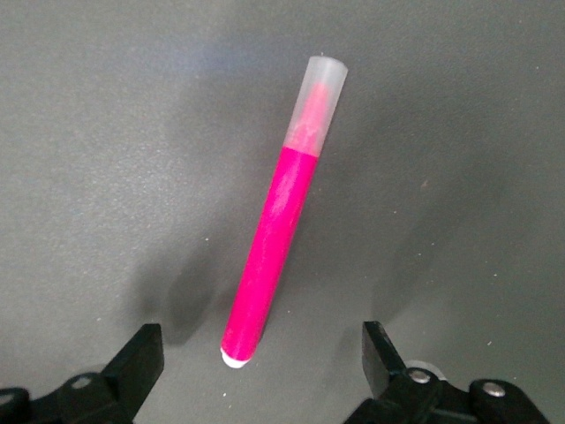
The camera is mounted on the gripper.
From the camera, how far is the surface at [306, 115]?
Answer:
136 millimetres
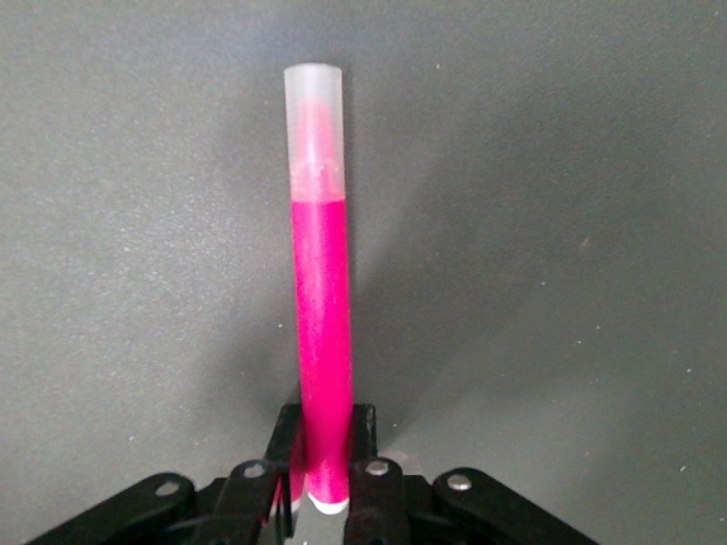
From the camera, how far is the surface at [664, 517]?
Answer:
181 millimetres
